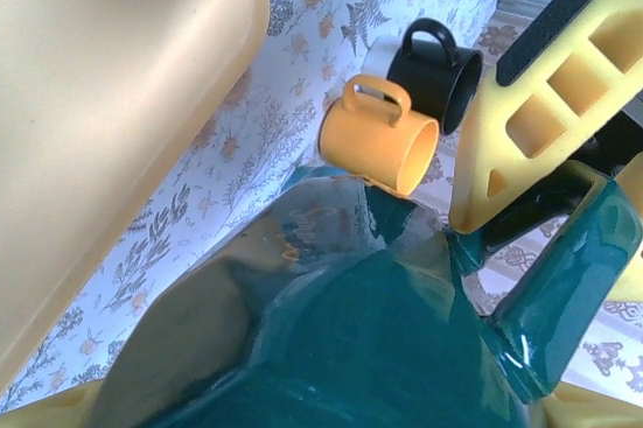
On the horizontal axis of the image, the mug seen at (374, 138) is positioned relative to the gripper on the right.
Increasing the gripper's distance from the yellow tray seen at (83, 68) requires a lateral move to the right.
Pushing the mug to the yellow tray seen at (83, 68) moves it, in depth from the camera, closer
